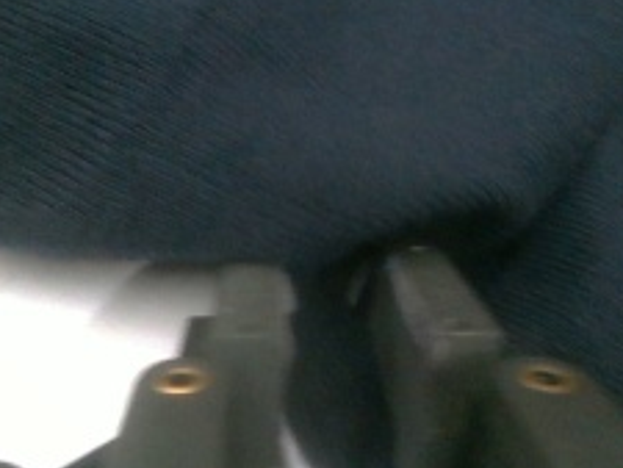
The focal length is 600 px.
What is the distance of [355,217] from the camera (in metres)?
0.09

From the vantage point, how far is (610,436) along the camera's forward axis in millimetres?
62

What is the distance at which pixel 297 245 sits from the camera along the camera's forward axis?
95 mm

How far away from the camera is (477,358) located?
0.07m
